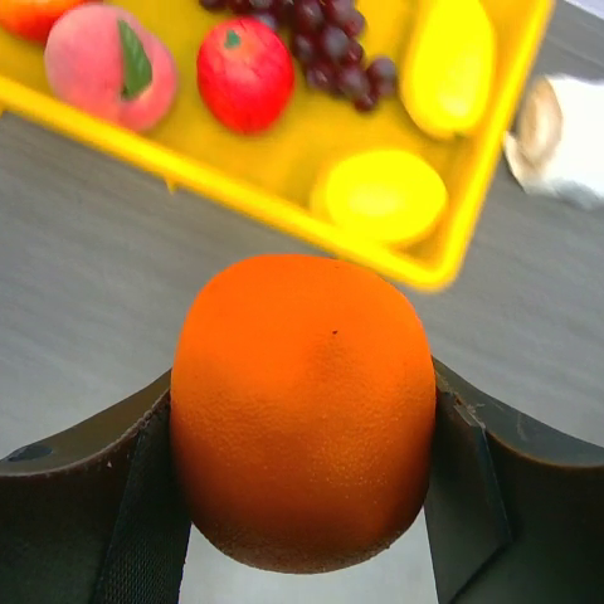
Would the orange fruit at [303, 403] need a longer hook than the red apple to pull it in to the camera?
no
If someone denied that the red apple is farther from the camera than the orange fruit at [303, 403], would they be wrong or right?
wrong
